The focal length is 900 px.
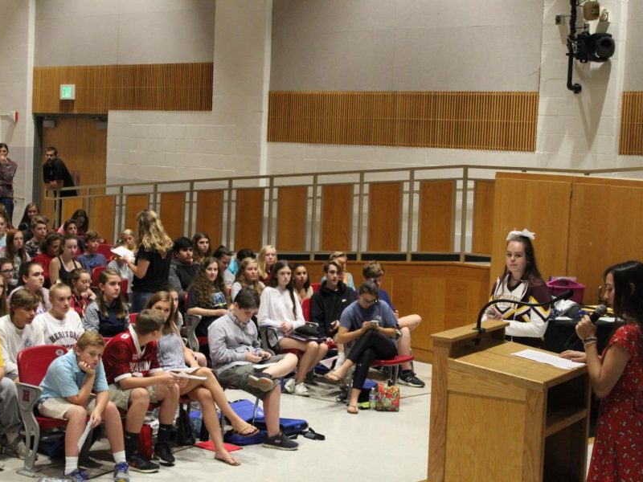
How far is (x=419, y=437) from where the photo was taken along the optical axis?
22.4ft

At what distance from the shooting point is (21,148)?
1537 centimetres

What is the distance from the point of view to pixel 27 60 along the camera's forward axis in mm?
15267

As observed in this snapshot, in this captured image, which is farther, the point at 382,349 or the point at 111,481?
the point at 382,349

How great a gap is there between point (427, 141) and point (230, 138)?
3.04m

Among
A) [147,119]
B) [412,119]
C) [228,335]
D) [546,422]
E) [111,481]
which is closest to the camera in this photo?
[546,422]

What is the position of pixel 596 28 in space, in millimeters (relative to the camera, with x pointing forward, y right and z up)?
(10007, 3041, 2349)

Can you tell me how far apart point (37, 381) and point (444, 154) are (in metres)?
6.62

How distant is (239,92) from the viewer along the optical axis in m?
12.7

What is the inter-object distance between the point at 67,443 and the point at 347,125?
7.35 m

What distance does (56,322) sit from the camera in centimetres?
633

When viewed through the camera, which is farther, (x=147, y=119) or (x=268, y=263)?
(x=147, y=119)

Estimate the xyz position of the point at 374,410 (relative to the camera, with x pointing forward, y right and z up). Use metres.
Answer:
(7.55, 0.44, -1.41)

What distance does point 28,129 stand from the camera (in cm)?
1532

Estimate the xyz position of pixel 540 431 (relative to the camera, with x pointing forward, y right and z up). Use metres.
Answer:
(3.77, 0.91, -0.79)

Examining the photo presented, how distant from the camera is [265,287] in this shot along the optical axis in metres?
8.08

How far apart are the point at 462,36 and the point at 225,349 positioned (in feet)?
19.6

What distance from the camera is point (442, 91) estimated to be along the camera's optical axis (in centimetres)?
1121

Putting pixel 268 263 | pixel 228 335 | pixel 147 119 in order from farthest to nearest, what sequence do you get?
pixel 147 119 → pixel 268 263 → pixel 228 335

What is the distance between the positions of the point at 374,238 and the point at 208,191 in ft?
8.60

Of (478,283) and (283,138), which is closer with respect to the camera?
(478,283)

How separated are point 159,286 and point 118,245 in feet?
7.02

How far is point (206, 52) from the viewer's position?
43.4ft
